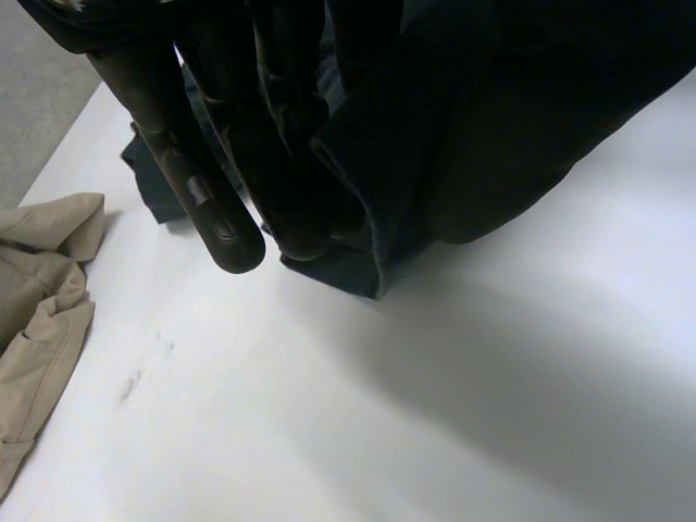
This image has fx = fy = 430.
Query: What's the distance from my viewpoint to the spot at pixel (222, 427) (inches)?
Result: Close to 10.6 inches.
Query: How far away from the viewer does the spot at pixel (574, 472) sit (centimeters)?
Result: Around 16.7 centimeters.
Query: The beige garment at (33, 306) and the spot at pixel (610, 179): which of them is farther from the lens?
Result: The beige garment at (33, 306) is more distant.
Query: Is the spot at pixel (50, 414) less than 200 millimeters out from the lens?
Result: No.
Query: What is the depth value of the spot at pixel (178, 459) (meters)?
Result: Roughly 0.276 meters from the viewpoint.
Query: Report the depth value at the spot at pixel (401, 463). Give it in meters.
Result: 0.202 meters from the camera.
